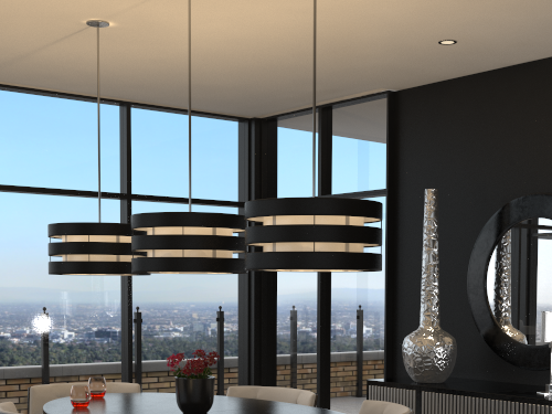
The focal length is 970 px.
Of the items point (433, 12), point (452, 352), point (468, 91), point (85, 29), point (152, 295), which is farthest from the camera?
point (152, 295)

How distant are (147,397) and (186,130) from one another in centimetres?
319

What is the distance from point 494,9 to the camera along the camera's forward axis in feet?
16.4

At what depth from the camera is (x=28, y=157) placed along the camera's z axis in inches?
277

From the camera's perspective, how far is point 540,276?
19.2 feet

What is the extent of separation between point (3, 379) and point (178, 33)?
9.28 ft

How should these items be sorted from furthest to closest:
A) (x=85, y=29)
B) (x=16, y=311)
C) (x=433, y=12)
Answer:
(x=16, y=311), (x=85, y=29), (x=433, y=12)

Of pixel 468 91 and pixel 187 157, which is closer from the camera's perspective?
pixel 468 91

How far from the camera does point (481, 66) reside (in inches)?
246

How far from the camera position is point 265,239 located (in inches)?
143

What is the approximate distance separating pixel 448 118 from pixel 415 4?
1.73 metres

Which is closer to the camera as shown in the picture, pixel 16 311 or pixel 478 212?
pixel 478 212

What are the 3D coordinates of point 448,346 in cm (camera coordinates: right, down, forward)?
(107, 85, 593)

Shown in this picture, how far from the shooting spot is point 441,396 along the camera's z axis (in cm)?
564

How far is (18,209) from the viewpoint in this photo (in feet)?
22.9

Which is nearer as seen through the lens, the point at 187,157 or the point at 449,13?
the point at 449,13

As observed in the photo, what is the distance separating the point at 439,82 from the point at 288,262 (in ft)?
11.2

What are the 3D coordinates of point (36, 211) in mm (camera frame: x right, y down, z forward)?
(-1694, 40, 7045)

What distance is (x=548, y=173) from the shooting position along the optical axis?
590cm

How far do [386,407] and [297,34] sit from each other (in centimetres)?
216

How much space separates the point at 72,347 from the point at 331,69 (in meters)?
2.75

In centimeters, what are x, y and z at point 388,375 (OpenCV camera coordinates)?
(80, 119, 681)

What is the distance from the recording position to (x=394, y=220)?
6918 millimetres
